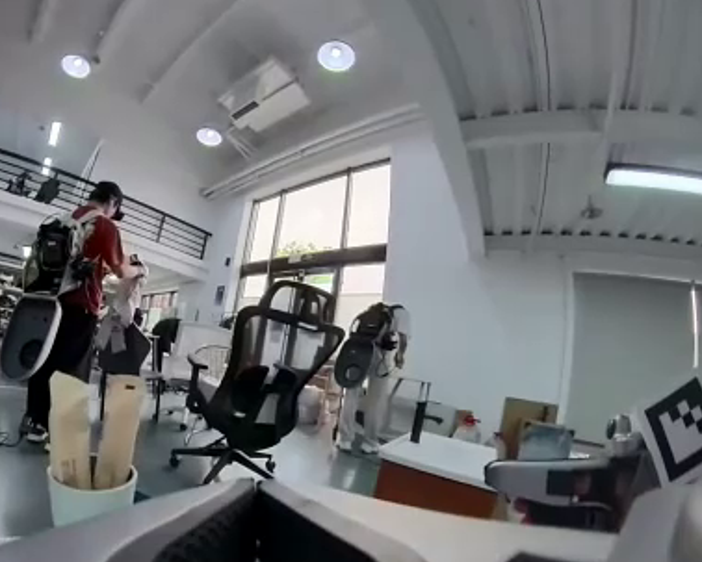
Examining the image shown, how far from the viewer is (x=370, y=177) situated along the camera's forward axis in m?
5.641

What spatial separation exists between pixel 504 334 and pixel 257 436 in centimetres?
330.7

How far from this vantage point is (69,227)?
0.890 meters

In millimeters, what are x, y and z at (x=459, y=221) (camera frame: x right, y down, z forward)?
(1541, -853, 4162)

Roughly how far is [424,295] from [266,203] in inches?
183.78

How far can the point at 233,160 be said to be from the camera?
6.793 m

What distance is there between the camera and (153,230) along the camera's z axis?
5.223 m

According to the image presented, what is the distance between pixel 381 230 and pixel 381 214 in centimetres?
34.2

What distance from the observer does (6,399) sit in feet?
3.083

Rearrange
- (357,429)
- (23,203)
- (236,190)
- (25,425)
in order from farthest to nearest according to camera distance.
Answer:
(236,190) → (23,203) → (357,429) → (25,425)

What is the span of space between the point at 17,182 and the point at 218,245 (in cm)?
464.5

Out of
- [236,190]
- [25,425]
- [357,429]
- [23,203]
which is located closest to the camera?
[25,425]

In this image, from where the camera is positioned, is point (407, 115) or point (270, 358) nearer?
point (270, 358)

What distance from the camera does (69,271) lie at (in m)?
0.871

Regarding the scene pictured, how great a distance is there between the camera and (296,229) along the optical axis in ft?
20.110

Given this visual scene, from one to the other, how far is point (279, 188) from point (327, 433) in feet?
18.158

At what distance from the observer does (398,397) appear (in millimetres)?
3094

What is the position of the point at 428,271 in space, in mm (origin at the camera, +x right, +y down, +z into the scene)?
(1075, -142, 4115)

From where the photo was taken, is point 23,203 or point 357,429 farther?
point 23,203

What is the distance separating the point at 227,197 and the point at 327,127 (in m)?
3.206

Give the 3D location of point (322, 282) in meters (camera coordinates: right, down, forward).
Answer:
(-0.533, 0.027, 5.388)

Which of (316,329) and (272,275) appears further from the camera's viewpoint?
(272,275)

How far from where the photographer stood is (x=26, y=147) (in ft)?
9.525
